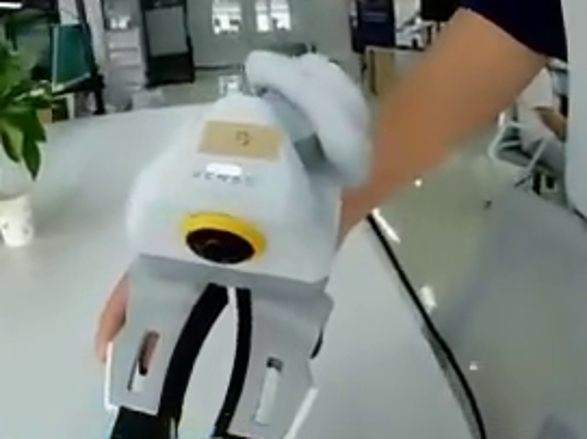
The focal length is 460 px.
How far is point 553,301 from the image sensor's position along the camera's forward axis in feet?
1.086

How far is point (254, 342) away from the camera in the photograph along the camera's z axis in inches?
6.93

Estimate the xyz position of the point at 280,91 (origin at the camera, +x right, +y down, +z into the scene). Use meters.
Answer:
(-0.003, -0.045, 0.159)

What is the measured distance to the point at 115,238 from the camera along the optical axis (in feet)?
2.057

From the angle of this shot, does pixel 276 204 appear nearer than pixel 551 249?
Yes

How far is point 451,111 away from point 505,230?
0.548ft

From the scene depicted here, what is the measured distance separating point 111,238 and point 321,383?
0.403m

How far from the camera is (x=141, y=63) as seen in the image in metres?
5.338

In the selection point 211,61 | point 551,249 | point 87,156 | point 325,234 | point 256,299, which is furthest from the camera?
point 211,61

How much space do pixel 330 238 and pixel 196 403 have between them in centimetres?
24.9

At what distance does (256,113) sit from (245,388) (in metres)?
0.102

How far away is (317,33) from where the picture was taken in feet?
18.342

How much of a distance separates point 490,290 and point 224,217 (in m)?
0.337

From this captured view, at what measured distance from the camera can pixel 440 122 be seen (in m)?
0.279

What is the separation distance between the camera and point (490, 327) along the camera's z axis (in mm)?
380

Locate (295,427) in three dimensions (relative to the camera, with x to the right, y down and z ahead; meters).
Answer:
(0.004, 0.079, 0.165)

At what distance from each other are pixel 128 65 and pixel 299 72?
5.830 meters

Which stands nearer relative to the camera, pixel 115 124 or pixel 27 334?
pixel 27 334

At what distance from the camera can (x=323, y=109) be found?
15.3 centimetres

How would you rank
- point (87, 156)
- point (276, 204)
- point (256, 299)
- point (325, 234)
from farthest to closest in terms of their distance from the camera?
point (87, 156) > point (256, 299) > point (325, 234) > point (276, 204)

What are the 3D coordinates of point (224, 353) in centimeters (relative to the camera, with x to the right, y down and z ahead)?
(-6.1, 12.4, 40.8)

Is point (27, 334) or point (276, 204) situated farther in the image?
point (27, 334)

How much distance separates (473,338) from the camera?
391mm
